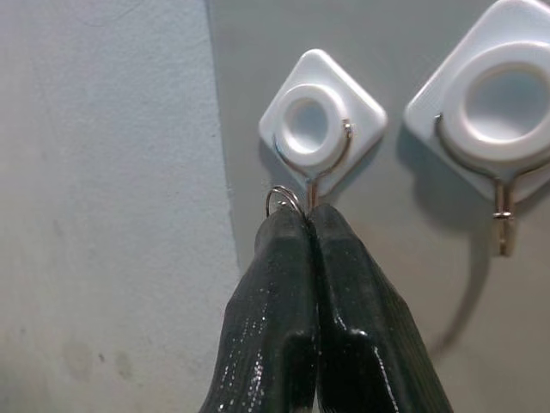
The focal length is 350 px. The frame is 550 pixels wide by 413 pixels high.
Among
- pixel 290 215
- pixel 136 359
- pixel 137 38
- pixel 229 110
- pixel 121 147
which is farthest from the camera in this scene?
pixel 136 359

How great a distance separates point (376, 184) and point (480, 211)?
33 mm

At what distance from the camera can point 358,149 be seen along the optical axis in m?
0.117

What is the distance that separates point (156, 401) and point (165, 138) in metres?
0.201

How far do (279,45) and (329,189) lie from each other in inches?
2.37

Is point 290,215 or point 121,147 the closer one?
point 290,215

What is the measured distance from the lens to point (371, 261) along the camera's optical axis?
0.234 feet

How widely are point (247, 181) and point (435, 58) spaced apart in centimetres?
9.2

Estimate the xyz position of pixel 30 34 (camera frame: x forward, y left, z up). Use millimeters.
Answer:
(294, 205, 142)

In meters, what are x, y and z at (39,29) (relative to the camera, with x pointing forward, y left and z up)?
(0.280, 0.189, 0.140)

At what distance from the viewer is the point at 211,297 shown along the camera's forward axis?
20.0 cm

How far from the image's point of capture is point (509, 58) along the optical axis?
8.6 cm

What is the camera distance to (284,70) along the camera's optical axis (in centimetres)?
13.7

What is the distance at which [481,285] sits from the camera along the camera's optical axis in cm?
10.6

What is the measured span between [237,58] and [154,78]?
0.225ft

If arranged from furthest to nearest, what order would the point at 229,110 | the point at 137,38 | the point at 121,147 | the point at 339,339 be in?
1. the point at 121,147
2. the point at 137,38
3. the point at 229,110
4. the point at 339,339

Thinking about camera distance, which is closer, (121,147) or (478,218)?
(478,218)

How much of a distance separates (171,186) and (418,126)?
0.145m

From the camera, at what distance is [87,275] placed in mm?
310

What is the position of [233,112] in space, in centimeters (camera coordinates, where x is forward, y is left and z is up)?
(16.2, 1.9, 4.2)

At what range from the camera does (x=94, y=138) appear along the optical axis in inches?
10.10

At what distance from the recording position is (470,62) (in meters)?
0.093
